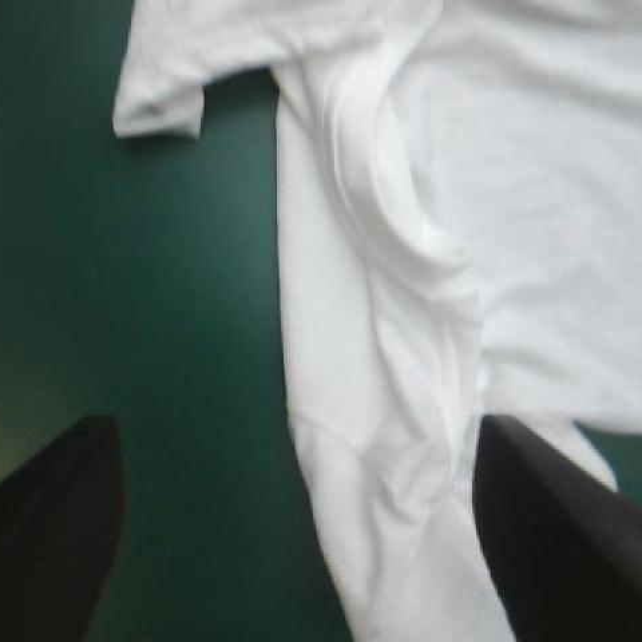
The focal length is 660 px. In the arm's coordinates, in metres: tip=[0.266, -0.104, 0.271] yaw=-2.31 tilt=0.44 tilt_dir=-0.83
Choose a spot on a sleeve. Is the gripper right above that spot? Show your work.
Sleeve: at (187, 43)
Spot straight below the gripper: (285, 385)
Error right in the image ≈ -0.042 m
Error up in the image ≈ 0.165 m
Image right, in the arm's axes = (cos(yaw), sin(yaw)) = (cos(-2.31), sin(-2.31)) = (-0.674, -0.739)
Image up, in the arm's axes = (-sin(yaw), cos(yaw)) = (0.739, -0.674)
Move = error right * image right + error up * image up = -0.042 * (-0.674, -0.739) + 0.165 * (0.739, -0.674) = (0.150, -0.080) m
Goal = tip + move = (0.266, -0.104) + (0.150, -0.080) = (0.416, -0.184) m
Distance to move = sqrt(0.150^2 + (-0.080)^2) = 0.170 m
Lined up (within 0.02 m)? 0.170 >= 0.02, so no
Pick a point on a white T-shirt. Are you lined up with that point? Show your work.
White T-shirt: at (506, 167)
Spot straight below the gripper: (285, 385)
Error right in the image ≈ 0.110 m
Error up in the image ≈ 0.102 m
Image right, in the arm's axes = (cos(yaw), sin(yaw)) = (cos(-2.31), sin(-2.31)) = (-0.674, -0.739)
Image up, in the arm's axes = (-sin(yaw), cos(yaw)) = (0.739, -0.674)
Move = error right * image right + error up * image up = 0.110 * (-0.674, -0.739) + 0.102 * (0.739, -0.674) = (0.001, -0.150) m
Goal = tip + move = (0.266, -0.104) + (0.001, -0.150) = (0.267, -0.254) m
Distance to move = sqrt(0.001^2 + (-0.150)^2) = 0.150 m
Lined up (within 0.02 m)? 0.150 >= 0.02, so no
